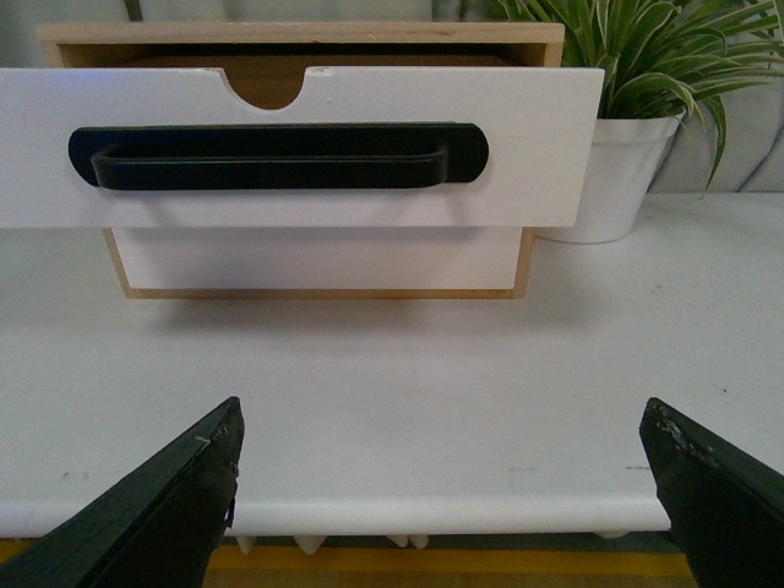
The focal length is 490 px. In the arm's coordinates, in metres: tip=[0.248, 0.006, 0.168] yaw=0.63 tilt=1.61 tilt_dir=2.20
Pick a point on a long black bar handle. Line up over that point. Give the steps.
Long black bar handle: at (275, 157)
Where the gripper would land: below the image
Error right in the image ≈ -0.062 m
Error up in the image ≈ 0.154 m
Image right, in the arm's axes = (cos(yaw), sin(yaw)) = (cos(0.63), sin(0.63)) = (0.808, 0.589)
Image up, in the arm's axes = (-sin(yaw), cos(yaw)) = (-0.589, 0.808)
Move = error right · image right + error up · image up = -0.062 · (0.808, 0.589) + 0.154 · (-0.589, 0.808) = (-0.141, 0.088) m
New position = tip + move = (0.248, 0.006) + (-0.141, 0.088) = (0.107, 0.094) m
Length of the move = √((-0.141)² + 0.088²) = 0.166 m
Lined up before the move (within 0.02 m)? 0.166 ≥ 0.02, so no
